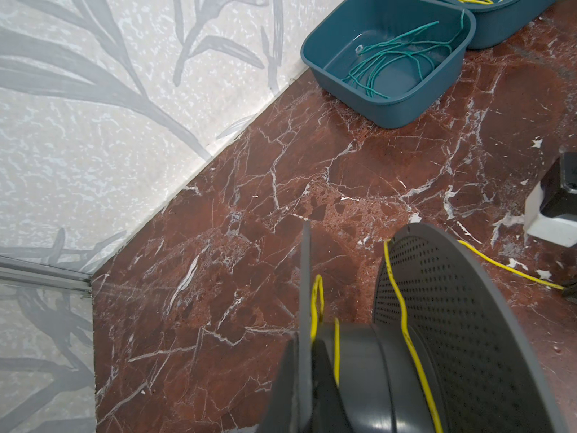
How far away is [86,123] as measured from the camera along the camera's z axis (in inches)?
16.88

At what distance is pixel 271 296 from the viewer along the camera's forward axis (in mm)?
342

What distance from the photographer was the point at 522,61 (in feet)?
0.98

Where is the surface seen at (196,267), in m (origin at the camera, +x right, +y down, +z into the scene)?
(-0.156, 0.082, 0.431)

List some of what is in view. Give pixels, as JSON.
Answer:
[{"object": "thin yellow cable", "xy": [403, 318]}, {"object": "black spool", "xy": [467, 318]}]

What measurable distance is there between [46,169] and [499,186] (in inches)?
26.51

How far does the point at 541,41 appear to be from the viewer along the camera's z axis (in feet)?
0.98

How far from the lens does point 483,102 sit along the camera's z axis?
30.4cm

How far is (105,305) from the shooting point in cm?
50.3

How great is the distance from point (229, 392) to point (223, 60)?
50.5cm

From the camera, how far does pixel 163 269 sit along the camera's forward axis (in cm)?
46.6

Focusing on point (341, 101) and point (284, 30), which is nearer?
point (341, 101)

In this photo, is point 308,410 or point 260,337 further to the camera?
point 260,337

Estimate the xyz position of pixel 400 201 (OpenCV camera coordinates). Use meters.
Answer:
(0.147, -0.019, 0.307)

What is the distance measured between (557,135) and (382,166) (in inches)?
7.52

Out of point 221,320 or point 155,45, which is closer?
point 221,320

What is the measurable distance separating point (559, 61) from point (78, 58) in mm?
651

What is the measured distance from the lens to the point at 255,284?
36.1cm
